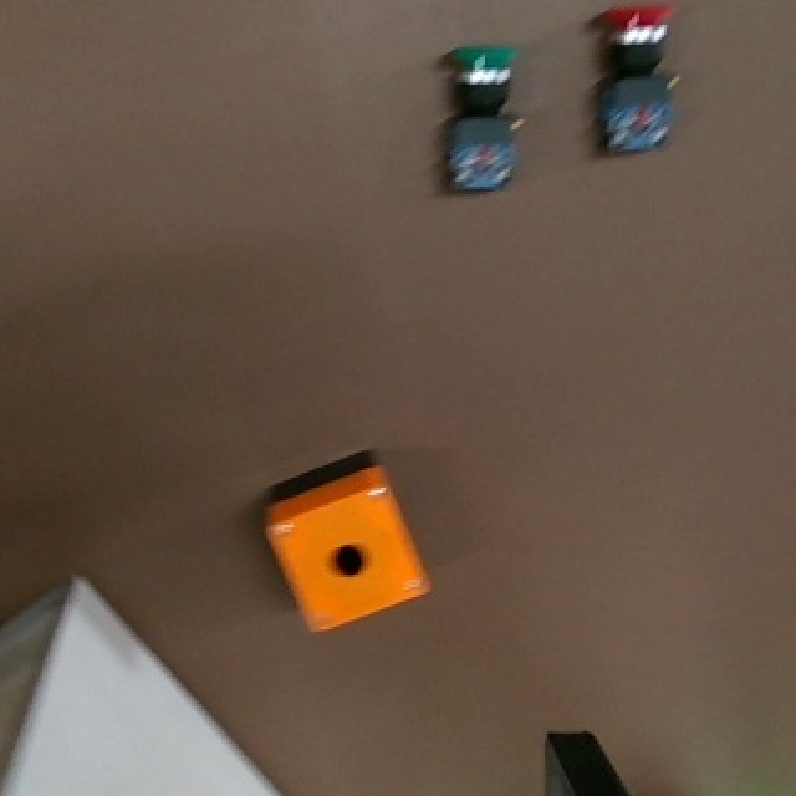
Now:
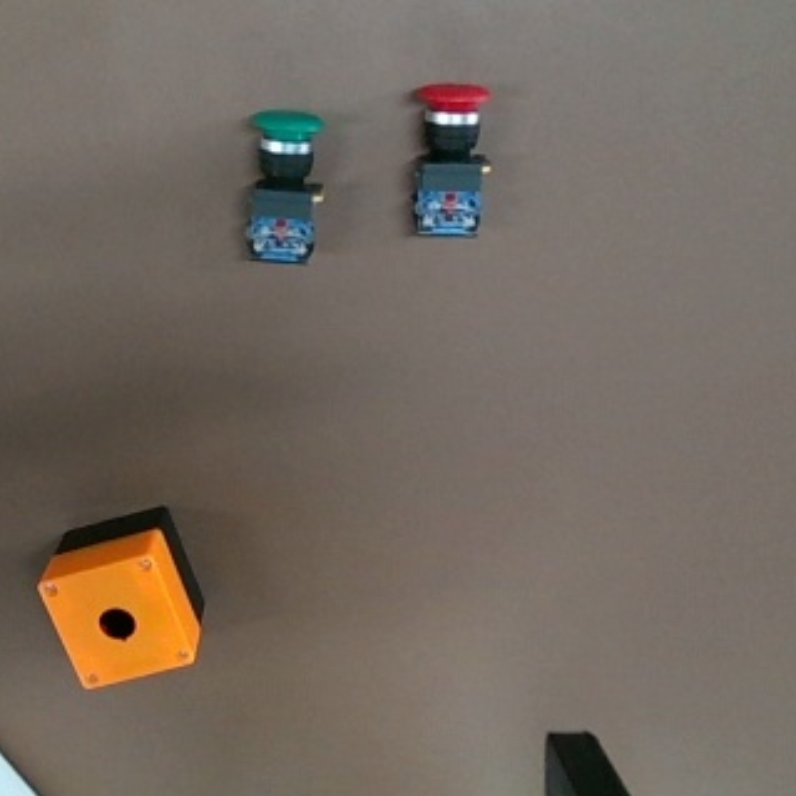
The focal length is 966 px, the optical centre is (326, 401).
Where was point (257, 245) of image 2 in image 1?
[460, 175]
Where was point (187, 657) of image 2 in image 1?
[414, 591]
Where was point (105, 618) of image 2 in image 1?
[336, 555]
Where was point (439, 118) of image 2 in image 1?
[624, 38]
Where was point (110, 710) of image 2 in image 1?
[325, 657]
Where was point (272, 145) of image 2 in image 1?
[471, 76]
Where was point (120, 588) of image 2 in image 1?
[350, 523]
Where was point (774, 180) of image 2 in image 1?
out of view
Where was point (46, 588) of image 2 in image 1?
[275, 531]
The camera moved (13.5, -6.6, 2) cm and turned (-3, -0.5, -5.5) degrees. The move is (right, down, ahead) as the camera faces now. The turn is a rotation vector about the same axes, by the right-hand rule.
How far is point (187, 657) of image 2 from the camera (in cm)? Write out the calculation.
In image 1: (414, 591)
Lens distortion: small
With the camera's turn undone = (414, 591) rotated by (3, 0.5, 5.5) degrees = (406, 547)
Shift in x = 406 - 187 = 219 px
Pixels from centre = 406 - 326 = 80 px
Depth = (focal length * move right - pixels from centre * move ahead) / shift = (966 * 13.5 - 80 * 2) / 219 = (13041 - 160) / 219 = 12881 / 219 = 58.8 cm
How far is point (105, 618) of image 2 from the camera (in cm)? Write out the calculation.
In image 1: (336, 555)
Lens distortion: small
With the camera's turn undone = (336, 555) rotated by (3, 0.5, 5.5) degrees = (332, 504)
Shift in x = 332 - 105 = 227 px
Pixels from centre = 332 - 326 = 6 px
Depth = (focal length * move right - pixels from centre * move ahead) / shift = (966 * 13.5 - 6 * 2) / 227 = (13041 - 12) / 227 = 13029 / 227 = 57.4 cm
